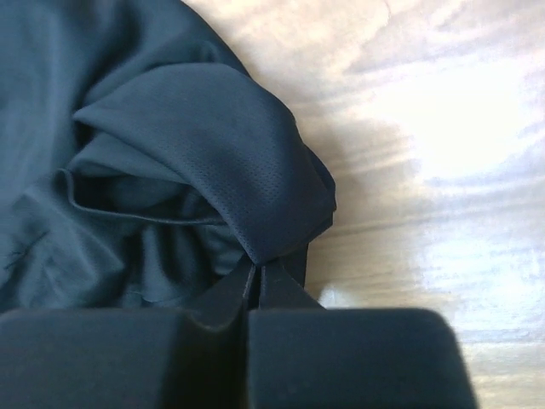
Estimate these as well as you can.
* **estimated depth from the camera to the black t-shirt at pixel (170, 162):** 12.5 cm
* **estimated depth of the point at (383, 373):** 3.0 cm
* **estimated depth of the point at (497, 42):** 13.5 cm
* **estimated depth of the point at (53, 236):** 16.1 cm
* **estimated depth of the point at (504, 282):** 14.6 cm
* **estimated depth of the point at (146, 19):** 16.7 cm
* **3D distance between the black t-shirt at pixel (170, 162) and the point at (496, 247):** 14.2 cm
